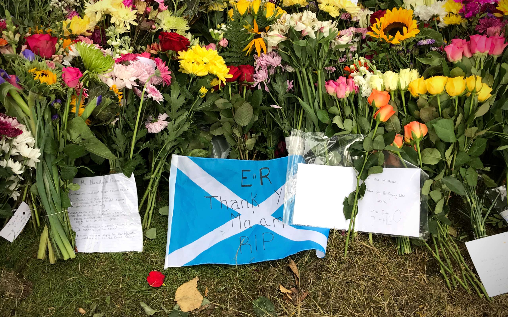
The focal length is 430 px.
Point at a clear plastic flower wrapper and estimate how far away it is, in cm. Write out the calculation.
Pixel: (341, 183)
Endpoints: (288, 166), (427, 211)
Size in pixels = √((427 - 288)² + (211 - 166)²) = 146 px
Real size ≈ 40.4 cm
Depth = focal length · real size / size in pixels = 430 · 40.4 / 146 = 119.0 cm
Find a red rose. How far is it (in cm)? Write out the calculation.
Pixel: (41, 44)
Endpoints: (25, 38), (56, 50)
Size in pixels = √((56 - 25)² + (50 - 38)²) = 33 px
Real size ≈ 8.4 cm
Depth = focal length · real size / size in pixels = 430 · 8.4 / 33 = 109.5 cm
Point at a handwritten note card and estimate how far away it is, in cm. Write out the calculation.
Pixel: (374, 207)
Endpoints: (295, 194), (418, 205)
Size in pixels = √((418 - 295)² + (205 - 194)²) = 123 px
Real size ≈ 33.8 cm
Depth = focal length · real size / size in pixels = 430 · 33.8 / 123 = 118.2 cm
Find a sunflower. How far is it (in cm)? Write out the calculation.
Pixel: (395, 26)
Endpoints: (367, 32), (416, 21)
Size in pixels = √((416 - 367)² + (32 - 21)²) = 50 px
Real size ≈ 14.4 cm
Depth = focal length · real size / size in pixels = 430 · 14.4 / 50 = 123.8 cm
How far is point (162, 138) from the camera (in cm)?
123.3
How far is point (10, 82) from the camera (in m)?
1.04
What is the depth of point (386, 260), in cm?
117.1
